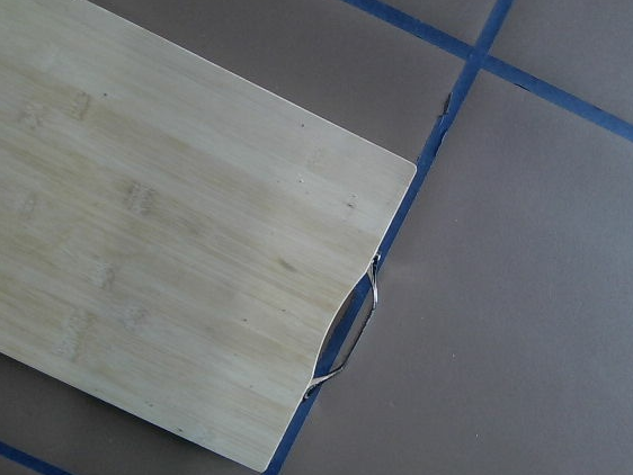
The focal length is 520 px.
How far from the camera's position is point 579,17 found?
13.70 inches

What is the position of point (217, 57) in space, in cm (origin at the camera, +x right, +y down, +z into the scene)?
(-6.7, -12.2, 35.1)

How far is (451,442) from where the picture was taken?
0.382 m

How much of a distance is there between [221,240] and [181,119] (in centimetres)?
8.5

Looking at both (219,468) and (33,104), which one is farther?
(219,468)

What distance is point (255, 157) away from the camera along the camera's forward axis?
351 millimetres

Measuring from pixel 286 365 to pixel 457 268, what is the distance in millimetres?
139

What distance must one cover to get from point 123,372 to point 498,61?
1.106 feet

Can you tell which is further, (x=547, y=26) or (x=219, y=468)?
(x=219, y=468)

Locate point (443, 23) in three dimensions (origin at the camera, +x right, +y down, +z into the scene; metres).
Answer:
(0.086, -0.146, 0.349)

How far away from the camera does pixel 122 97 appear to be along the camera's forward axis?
0.347 m

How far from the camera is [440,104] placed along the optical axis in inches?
13.96

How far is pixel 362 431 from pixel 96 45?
0.324 metres

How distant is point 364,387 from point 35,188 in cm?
26.5

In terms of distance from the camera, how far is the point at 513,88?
1.160 feet

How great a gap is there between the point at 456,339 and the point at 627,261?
133mm

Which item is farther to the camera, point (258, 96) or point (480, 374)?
point (480, 374)

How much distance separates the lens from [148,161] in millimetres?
350

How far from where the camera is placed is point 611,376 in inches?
14.81

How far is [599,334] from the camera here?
0.373 meters

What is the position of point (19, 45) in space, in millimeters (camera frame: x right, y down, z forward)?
(-197, -127, 344)
